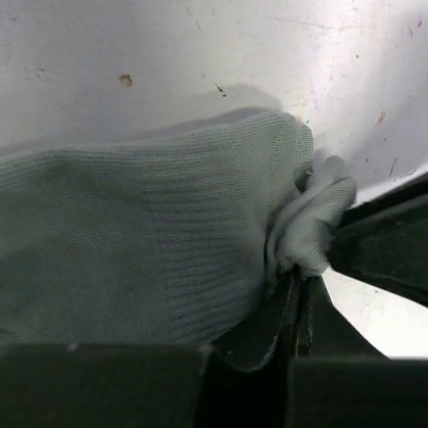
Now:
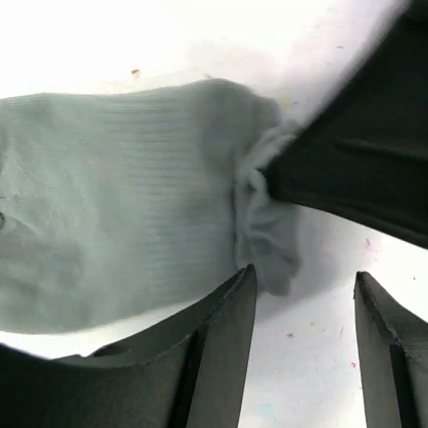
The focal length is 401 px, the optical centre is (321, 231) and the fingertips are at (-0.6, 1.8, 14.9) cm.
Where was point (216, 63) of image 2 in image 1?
[227, 71]
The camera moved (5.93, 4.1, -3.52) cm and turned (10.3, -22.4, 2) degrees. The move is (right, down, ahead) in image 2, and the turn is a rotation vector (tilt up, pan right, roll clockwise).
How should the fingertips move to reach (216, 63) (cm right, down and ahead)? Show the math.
In image 1: (227, 71)
Lens distortion: small
Corrected for the turn = (227, 71) rotated by (-10.3, 22.4, -2) degrees = (383, 153)
Disparity in x = 383 - 216 = 167 px
Pixels from centre = 383 - 321 = 62 px
Depth = (focal length * move right - pixels from centre * move ahead) / disparity = (401 * 5.93 - 62 * (-3.52)) / 167 = (2377.93 - (-218.24)) / 167 = 2596.17 / 167 = 15.5 cm
Right of the camera = (x - centre x) * depth / focal length = (216 - 321) * 15.5 / 401 = -4.1 cm
Down from the camera = (y - centre y) * depth / focal length = (63 - 231) * 15.5 / 401 = -6.5 cm
Offset = (right, down, depth) - fingertips = (-4.1, -6.5, 15.5) - (-0.6, 1.8, 14.9) = (-3.5, -8.3, 0.6) cm
Would closing now pinch that exact spot? no
